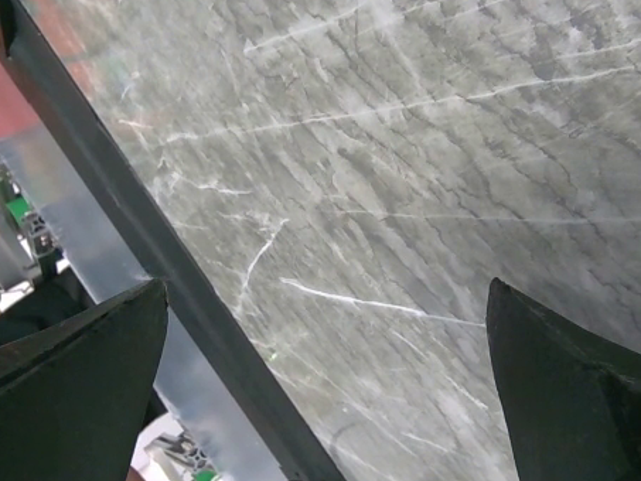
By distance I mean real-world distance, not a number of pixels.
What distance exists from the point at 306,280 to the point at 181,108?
10.1 centimetres

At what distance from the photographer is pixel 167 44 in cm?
24.1

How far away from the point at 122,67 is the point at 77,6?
0.145 ft

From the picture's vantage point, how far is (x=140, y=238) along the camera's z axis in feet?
1.42

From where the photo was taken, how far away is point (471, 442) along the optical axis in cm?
22.0

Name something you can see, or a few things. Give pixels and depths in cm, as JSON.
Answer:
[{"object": "grey marble tabletop", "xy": [446, 101], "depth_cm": 14.0}]

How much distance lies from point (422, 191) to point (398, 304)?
0.189ft

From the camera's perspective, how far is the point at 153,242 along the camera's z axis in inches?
16.22

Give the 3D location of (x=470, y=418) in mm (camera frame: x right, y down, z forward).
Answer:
(57, 68, 211)

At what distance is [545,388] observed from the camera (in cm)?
10.5

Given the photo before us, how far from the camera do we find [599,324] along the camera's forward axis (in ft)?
0.46

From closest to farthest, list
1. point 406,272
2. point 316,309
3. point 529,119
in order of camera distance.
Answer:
point 529,119 < point 406,272 < point 316,309

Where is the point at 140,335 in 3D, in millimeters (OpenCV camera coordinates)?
(-42, 23, 134)

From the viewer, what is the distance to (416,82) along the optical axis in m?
0.14

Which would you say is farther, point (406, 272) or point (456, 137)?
point (406, 272)

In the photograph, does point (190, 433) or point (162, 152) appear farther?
point (190, 433)

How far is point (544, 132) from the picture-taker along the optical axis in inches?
4.85

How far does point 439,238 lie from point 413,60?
56 mm
